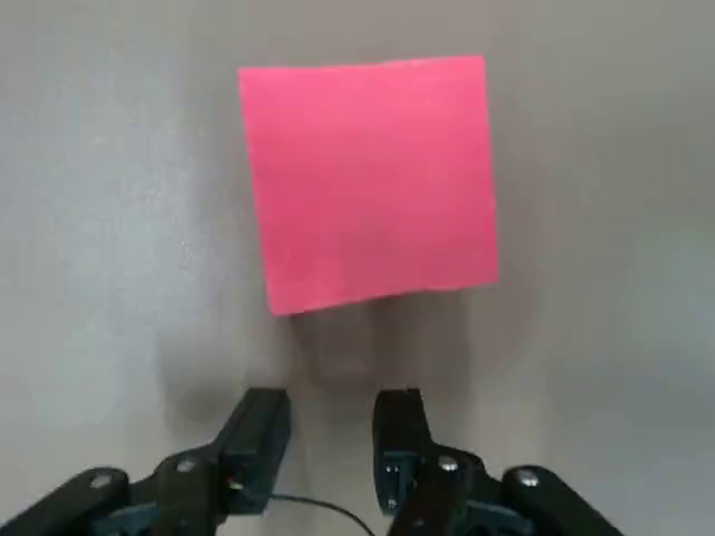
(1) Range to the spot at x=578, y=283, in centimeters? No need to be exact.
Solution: 19
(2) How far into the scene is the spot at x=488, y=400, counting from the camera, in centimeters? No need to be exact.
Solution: 19
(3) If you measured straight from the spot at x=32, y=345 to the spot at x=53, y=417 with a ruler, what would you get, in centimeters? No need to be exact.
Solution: 3
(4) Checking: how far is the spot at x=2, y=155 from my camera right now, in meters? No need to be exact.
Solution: 0.14
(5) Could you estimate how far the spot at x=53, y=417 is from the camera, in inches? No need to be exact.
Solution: 6
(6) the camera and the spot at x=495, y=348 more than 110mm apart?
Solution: yes
